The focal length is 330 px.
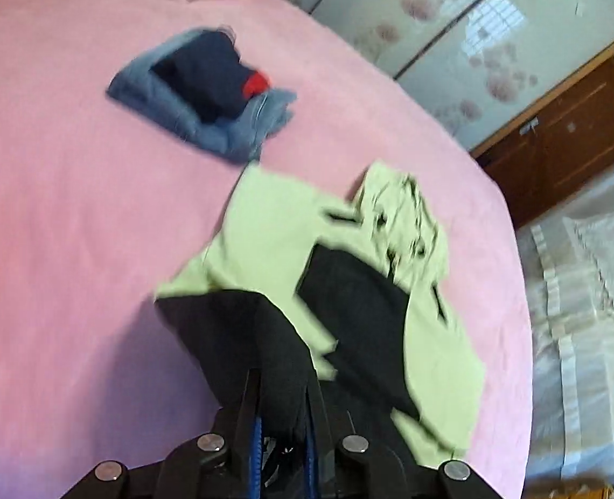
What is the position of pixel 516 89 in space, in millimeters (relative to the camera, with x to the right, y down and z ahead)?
(1341, -1060, 1637)

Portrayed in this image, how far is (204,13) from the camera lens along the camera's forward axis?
2.418ft

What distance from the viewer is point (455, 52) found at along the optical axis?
5.422 feet

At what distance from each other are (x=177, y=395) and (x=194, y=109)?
1.282 ft

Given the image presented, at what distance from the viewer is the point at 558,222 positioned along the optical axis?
5.428ft

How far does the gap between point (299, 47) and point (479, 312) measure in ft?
3.013

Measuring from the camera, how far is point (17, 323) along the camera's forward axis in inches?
8.41

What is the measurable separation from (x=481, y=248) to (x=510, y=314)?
207 millimetres

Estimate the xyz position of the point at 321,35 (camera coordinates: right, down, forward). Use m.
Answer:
(0.081, -0.891, 1.173)

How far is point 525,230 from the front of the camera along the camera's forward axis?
1884 mm

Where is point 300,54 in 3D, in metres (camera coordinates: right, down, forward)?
(-0.007, -0.596, 0.891)

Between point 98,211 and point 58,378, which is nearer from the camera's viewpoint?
point 58,378

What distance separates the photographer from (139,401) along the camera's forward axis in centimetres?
25.7

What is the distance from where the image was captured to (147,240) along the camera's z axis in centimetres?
34.0

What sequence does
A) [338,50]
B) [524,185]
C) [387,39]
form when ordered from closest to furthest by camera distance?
[338,50], [387,39], [524,185]

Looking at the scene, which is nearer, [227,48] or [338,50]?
[227,48]

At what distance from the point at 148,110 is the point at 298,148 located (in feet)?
0.897

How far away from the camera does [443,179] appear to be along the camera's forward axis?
0.978 meters

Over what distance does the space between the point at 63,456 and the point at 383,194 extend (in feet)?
2.159

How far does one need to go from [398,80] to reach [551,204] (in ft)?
5.816

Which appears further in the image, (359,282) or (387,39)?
(387,39)

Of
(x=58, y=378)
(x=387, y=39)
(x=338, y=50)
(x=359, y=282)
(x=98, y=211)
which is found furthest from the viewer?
(x=387, y=39)

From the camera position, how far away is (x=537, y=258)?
1618mm
